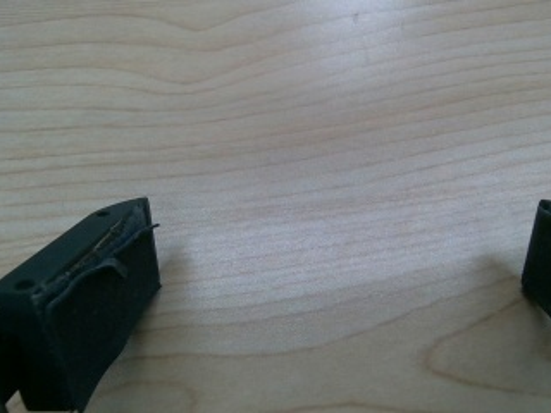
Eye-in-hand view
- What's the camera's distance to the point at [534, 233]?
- 0.075 meters
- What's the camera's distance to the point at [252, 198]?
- 0.108 meters
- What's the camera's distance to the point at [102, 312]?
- 0.068 meters
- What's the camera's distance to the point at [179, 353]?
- 0.092 meters
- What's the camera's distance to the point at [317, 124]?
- 0.116 meters
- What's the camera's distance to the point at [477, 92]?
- 0.117 meters
